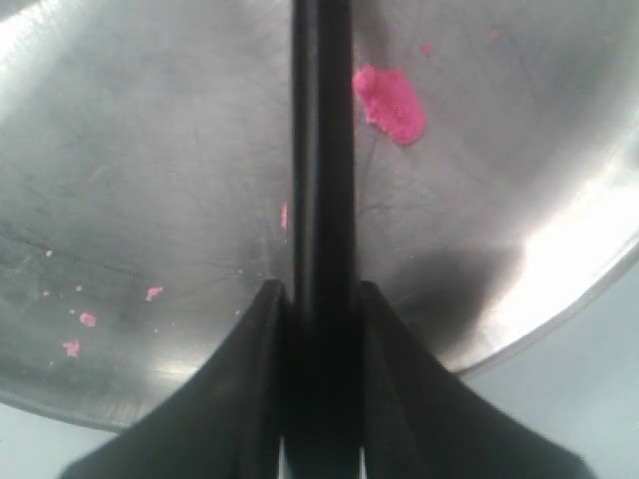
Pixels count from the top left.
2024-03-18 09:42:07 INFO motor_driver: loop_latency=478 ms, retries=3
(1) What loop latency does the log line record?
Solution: 478 ms
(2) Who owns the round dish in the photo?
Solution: The photo can't tell that
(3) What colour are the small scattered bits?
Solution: Pink
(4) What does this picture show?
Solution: A shiny silver metal dish with bits of pink material on it, seen behind a long black object and dark gripper parts.
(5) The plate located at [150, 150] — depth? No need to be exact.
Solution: 5 inches
